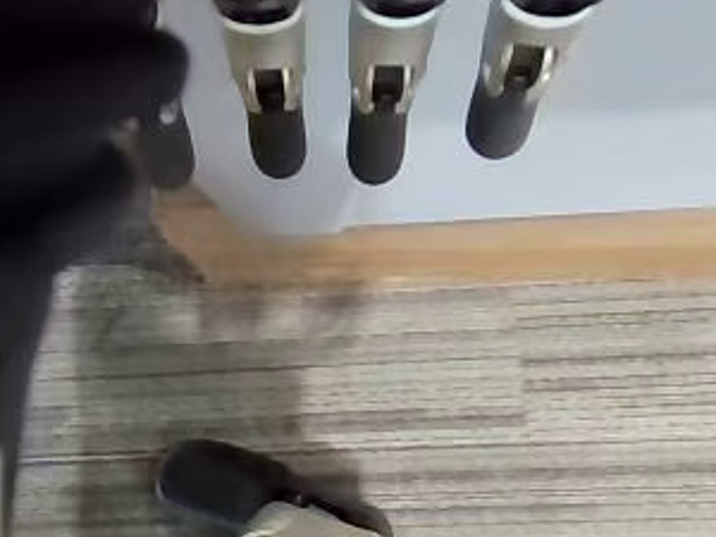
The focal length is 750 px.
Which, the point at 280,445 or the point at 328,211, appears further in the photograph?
the point at 280,445

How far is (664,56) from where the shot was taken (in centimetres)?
29.8

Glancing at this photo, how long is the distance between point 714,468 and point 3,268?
64.0 centimetres

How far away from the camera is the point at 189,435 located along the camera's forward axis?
0.589 metres

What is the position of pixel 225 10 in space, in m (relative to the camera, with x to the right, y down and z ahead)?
(-0.022, -0.043, 0.125)

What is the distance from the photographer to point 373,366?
60.5cm

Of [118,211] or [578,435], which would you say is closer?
[118,211]

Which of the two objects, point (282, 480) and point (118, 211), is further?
point (282, 480)

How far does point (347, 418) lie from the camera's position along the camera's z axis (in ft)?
1.962

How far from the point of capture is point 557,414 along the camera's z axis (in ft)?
1.989

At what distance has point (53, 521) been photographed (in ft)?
1.886

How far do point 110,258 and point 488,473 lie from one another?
0.347 m

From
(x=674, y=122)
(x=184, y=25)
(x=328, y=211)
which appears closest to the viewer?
(x=184, y=25)

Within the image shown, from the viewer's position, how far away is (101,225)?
0.067 m

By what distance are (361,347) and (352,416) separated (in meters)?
0.055

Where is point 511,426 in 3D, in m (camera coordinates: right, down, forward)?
(0.117, 0.123, 0.603)

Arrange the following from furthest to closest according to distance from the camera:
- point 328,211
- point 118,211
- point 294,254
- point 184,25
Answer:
point 294,254 → point 328,211 → point 184,25 → point 118,211

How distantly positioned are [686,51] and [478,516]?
15.82 inches

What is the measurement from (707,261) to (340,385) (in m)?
0.286

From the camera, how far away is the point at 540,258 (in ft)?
1.888

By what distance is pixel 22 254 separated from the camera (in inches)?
2.29

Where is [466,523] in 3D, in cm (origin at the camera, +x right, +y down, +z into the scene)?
(8.1, 19.6, 59.0)

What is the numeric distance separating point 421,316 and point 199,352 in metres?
0.182
